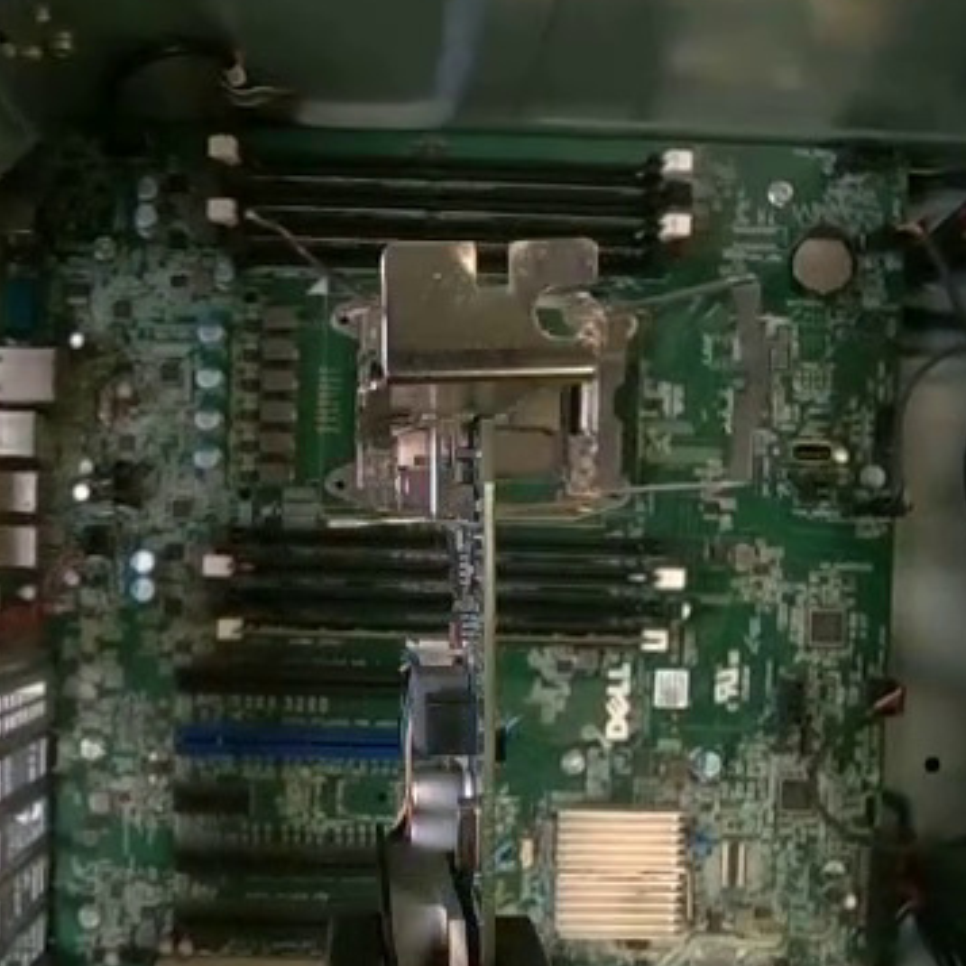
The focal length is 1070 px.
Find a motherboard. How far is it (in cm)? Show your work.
Pixel: (242, 580)
Edges: (45, 578), (889, 584)
Size in pixels = sqrt((889 - 45)**2 + (584 - 578)**2) = 844 px
Real size ~ 28.5 cm
Distance = focal length * real size / size in pixels = 1070 * 28.5 / 844 = 36.1 cm
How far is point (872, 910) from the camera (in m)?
0.36
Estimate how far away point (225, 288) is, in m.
0.36
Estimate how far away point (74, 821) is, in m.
0.37
